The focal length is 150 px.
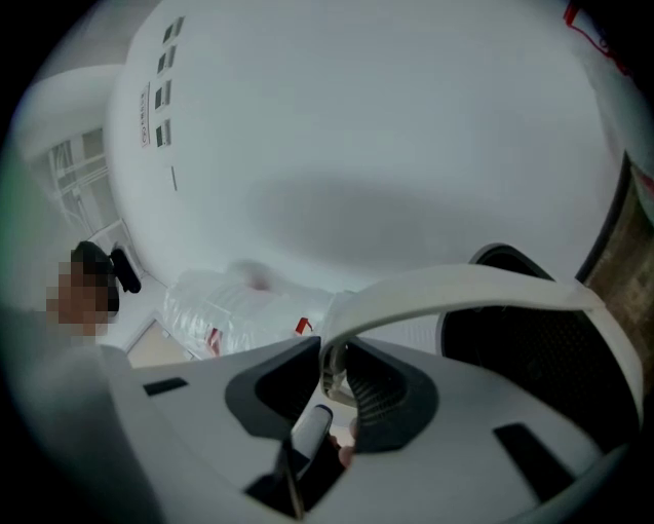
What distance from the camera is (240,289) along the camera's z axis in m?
0.398

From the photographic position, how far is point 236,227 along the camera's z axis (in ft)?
1.266

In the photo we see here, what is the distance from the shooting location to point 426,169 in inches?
7.82

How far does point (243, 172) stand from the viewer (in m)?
0.291

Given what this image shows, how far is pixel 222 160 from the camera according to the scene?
0.939ft

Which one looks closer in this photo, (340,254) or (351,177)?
(351,177)

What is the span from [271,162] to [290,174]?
4.6 centimetres

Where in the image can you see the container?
[532,359]

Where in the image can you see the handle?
(462, 291)

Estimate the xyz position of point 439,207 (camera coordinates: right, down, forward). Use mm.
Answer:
(195, -95, 223)

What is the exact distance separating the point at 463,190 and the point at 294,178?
305mm

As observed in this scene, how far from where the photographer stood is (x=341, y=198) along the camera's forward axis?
0.272 m

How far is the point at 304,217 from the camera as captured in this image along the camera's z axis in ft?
1.033

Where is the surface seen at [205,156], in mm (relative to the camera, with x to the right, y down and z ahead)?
(-306, -263, 288)

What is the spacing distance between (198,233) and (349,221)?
52.1 cm

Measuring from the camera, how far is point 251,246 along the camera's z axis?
40.7 centimetres

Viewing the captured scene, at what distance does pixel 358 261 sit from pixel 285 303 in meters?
0.209

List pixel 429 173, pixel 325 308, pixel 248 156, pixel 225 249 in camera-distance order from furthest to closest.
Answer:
pixel 225 249 → pixel 325 308 → pixel 248 156 → pixel 429 173

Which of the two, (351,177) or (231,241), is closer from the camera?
(351,177)
